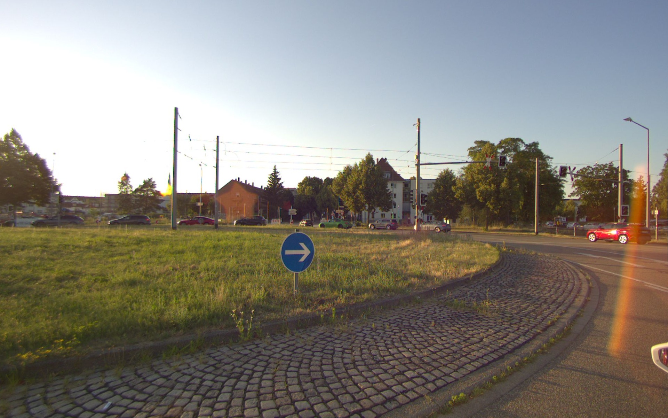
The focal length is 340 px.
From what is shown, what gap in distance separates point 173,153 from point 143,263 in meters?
19.3

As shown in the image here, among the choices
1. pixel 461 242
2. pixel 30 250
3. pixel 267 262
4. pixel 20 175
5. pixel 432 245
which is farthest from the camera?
pixel 20 175

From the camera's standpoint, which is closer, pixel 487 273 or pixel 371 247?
pixel 487 273

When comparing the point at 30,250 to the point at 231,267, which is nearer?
the point at 231,267

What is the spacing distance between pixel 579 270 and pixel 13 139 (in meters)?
76.0

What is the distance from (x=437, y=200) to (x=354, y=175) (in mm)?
16139

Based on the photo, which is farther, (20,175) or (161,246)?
(20,175)

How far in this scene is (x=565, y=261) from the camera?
37.0 ft

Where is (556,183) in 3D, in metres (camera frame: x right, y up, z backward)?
(36.62, 4.48, -57.11)

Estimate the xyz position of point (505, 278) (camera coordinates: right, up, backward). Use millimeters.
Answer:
(3722, -1416, -7561)

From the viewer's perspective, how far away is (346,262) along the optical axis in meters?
8.17

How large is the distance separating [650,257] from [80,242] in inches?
812

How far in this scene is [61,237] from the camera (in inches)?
475

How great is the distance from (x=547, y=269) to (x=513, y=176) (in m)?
40.3

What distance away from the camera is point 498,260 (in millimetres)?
10595

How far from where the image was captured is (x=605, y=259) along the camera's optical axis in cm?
1264

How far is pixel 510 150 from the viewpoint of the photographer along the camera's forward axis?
4957cm

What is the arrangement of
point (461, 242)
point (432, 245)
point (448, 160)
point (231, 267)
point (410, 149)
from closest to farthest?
point (231, 267) < point (432, 245) < point (461, 242) < point (448, 160) < point (410, 149)

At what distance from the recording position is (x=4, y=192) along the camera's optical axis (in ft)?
181

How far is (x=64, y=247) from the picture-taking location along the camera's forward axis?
9.72 m

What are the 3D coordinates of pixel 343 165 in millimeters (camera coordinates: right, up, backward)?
(1473, 9092, -69969)

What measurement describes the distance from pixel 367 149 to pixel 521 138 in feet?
78.2

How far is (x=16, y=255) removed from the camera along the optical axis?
8.27m
